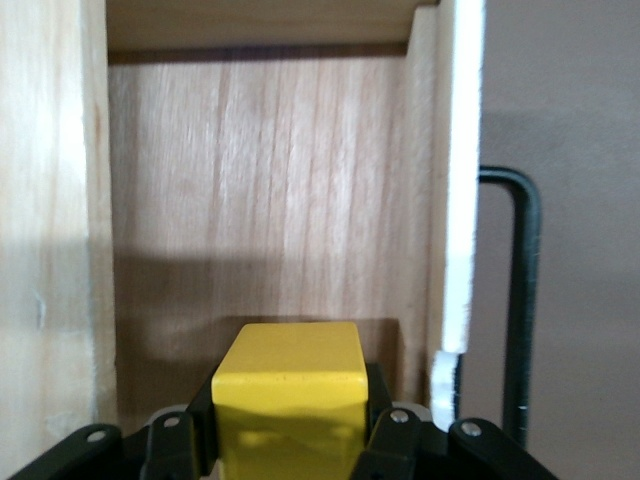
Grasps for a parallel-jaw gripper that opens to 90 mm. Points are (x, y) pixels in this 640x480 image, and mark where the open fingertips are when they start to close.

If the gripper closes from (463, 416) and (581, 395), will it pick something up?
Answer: No

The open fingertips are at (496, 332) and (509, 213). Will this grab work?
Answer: No

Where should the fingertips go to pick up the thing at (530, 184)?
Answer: [[465, 295], [540, 285]]

